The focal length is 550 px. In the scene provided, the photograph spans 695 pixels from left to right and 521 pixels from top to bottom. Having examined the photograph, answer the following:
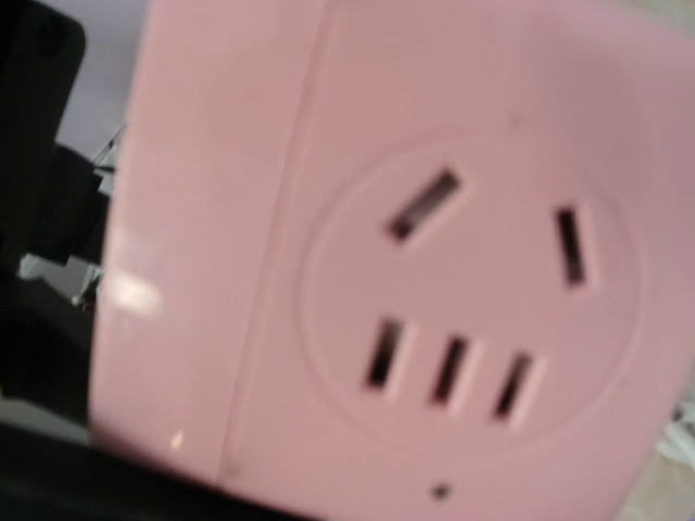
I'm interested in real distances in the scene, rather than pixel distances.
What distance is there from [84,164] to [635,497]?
42.4cm

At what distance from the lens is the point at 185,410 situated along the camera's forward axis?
5.3 cm

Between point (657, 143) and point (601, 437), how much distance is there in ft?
0.09

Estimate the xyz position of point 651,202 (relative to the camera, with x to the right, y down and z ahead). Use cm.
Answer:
(2.5, -0.5, 4.1)

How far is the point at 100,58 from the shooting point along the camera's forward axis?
57.3 centimetres

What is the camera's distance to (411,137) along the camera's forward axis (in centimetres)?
4.3

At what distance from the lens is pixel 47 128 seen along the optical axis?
94 millimetres

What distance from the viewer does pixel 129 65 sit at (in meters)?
0.58

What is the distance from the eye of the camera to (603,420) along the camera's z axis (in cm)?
4.6

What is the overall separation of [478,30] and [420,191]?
0.01 m

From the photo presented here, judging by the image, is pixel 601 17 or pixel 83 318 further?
pixel 83 318

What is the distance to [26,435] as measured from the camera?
0.06 meters

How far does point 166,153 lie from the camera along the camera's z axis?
4.6 centimetres

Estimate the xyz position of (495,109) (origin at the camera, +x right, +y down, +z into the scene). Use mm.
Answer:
(12, -12, 41)

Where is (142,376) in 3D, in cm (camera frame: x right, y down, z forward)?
(-2.0, 1.1, 5.3)

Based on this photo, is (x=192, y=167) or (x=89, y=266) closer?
(x=192, y=167)

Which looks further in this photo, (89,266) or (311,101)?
(89,266)

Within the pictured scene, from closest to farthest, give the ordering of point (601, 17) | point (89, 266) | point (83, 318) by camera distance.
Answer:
point (601, 17)
point (83, 318)
point (89, 266)

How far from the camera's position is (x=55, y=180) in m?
0.39

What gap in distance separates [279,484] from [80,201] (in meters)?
0.42

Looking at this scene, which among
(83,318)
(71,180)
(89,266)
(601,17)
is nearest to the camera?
(601,17)

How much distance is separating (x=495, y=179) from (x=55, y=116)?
8.7 centimetres

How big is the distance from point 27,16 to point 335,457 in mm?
82
